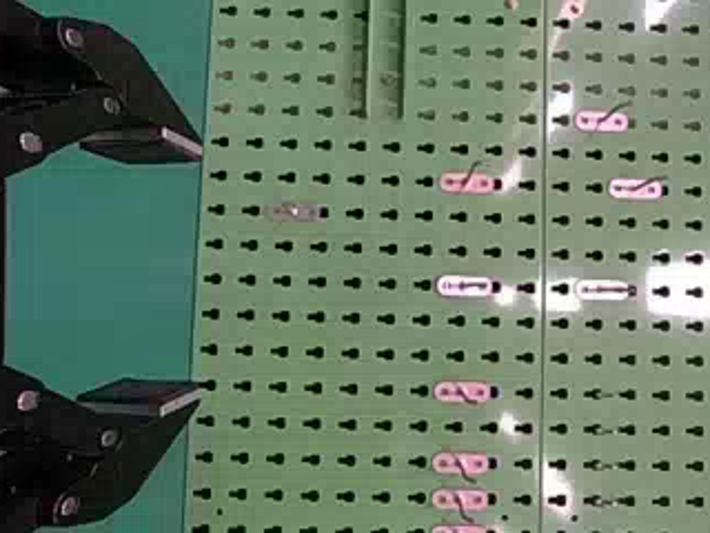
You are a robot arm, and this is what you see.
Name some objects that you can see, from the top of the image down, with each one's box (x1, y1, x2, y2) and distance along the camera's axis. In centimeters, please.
- pink pegboard hook: [575, 111, 630, 133]; 73.2 cm
- pink pegboard hook: [439, 171, 501, 195]; 72.4 cm
- pink pegboard hook: [608, 178, 666, 200]; 72.8 cm
- pink pegboard hook: [435, 275, 499, 300]; 71.4 cm
- pink pegboard hook: [575, 280, 637, 302]; 71.8 cm
- pink pegboard hook: [435, 382, 493, 404]; 70.7 cm
- pink pegboard hook: [433, 453, 490, 477]; 70.1 cm
- pink pegboard hook: [433, 489, 490, 511]; 69.8 cm

